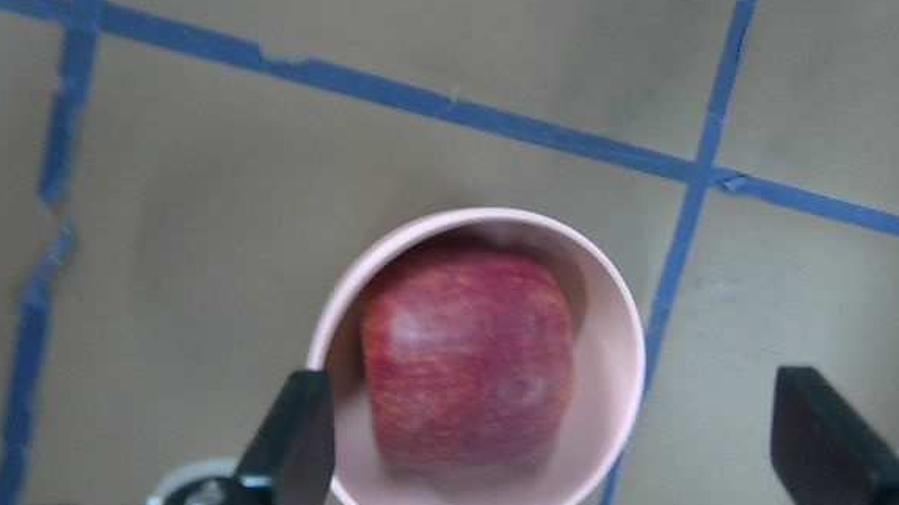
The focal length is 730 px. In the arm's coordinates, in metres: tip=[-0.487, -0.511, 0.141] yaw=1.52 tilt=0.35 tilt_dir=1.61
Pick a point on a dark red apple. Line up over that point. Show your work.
Dark red apple: pixel (465, 331)
Where the gripper would land: (456, 295)
Gap right in the picture ≈ 0.002 m
Gap up in the picture ≈ -0.011 m
Picture right, in the arm's axes = (cos(yaw), sin(yaw)) = (cos(1.52), sin(1.52)) = (0.051, 0.999)
Picture up, in the arm's axes = (-sin(yaw), cos(yaw)) = (-0.999, 0.051)
Move = gap right × picture right + gap up × picture up = 0.002 × (0.051, 0.999) + (-0.011) × (-0.999, 0.051) = (0.011, 0.001) m
Goal = tip + move = (-0.487, -0.511) + (0.011, 0.001) = (-0.476, -0.510) m
Length of the move = √(0.011² + 0.001²) = 0.011 m
Lined up before the move (within 0.02 m)? 0.011 < 0.02, so yes
